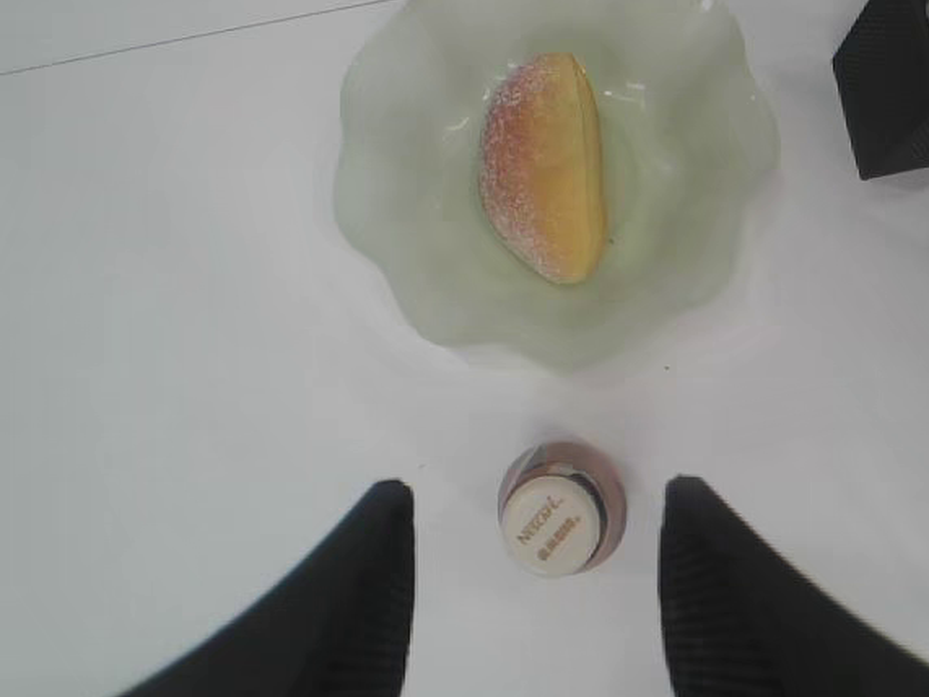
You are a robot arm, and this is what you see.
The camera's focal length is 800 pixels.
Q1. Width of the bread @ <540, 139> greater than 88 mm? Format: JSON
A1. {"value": false}

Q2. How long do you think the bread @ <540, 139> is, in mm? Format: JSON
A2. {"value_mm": 109}

